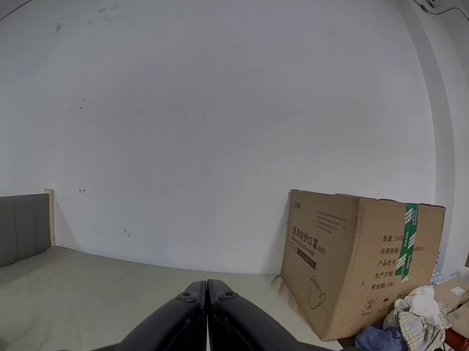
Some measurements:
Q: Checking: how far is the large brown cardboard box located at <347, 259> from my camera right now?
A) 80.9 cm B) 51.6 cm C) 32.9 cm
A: B
